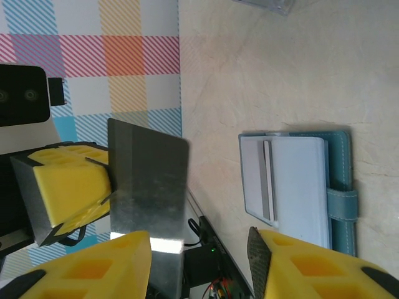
1. Between the spot at pixel 243,287 and the dark card seen at 146,187, how far is it, in mm? Number only.
324
2. Does the dark card seen at 146,187 sit beyond the 50 mm mark from the camera? Return a boolean.
True
3. the depth at the spot at pixel 344,75, in mm? Number only.
167
4. What distance separates the spot at pixel 96,43 from the spot at pixel 244,170, in mm? Number only.
450
5. If I drew a straight line from the spot at pixel 209,106 to the spot at pixel 328,129, how long would it be, in mm? Number only.
248
6. The spot at pixel 243,287 — depth, in mm? Number only.
363
7. Which object lies further away from the lens, the spot at pixel 281,212 or the spot at pixel 328,129?
spot at pixel 281,212
